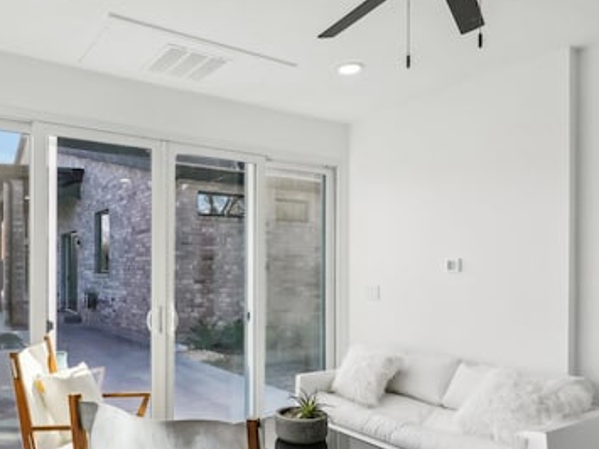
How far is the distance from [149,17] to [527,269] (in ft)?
9.09

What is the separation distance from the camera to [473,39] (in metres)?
3.39

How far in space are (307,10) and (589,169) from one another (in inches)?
77.6

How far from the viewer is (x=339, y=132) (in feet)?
16.2

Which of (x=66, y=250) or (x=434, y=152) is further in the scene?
(x=434, y=152)

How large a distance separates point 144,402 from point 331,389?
5.41 ft

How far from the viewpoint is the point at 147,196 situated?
374 cm

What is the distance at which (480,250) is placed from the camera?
3.93 meters

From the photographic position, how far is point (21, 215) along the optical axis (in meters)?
3.13

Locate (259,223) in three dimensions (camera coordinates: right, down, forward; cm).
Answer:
(-35, 0, 436)

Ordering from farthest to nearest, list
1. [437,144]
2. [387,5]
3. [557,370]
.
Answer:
[437,144] > [557,370] > [387,5]

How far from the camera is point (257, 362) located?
14.0 feet

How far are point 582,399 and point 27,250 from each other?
3.32 metres

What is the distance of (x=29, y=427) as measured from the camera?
237cm

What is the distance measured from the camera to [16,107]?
123 inches

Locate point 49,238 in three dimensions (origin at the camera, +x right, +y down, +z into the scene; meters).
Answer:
(-1.60, 0.09, 3.22)

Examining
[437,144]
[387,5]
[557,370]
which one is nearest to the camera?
[387,5]

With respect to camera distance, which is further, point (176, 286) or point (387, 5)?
point (176, 286)

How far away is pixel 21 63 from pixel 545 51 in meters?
3.24

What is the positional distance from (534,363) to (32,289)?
3214mm

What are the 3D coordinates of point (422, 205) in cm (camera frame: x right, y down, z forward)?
(93, -14, 435)

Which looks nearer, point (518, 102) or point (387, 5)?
point (387, 5)

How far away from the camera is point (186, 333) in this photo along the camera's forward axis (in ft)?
12.8
